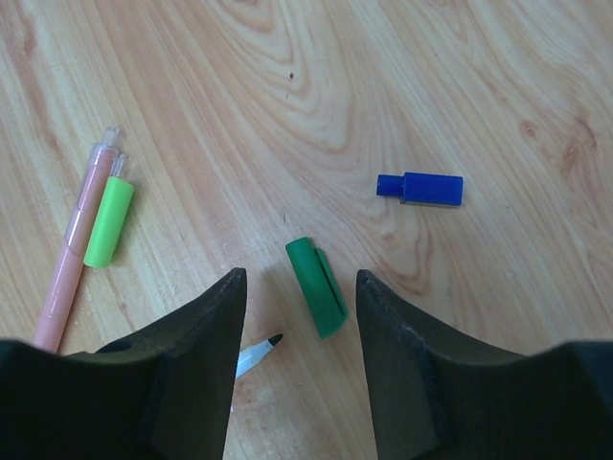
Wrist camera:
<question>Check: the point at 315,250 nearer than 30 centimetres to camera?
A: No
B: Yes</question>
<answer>B</answer>
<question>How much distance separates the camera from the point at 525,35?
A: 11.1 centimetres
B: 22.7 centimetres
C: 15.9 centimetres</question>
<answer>C</answer>
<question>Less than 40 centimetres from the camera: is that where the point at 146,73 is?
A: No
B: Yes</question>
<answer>B</answer>
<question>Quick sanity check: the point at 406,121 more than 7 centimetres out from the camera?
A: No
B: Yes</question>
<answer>B</answer>
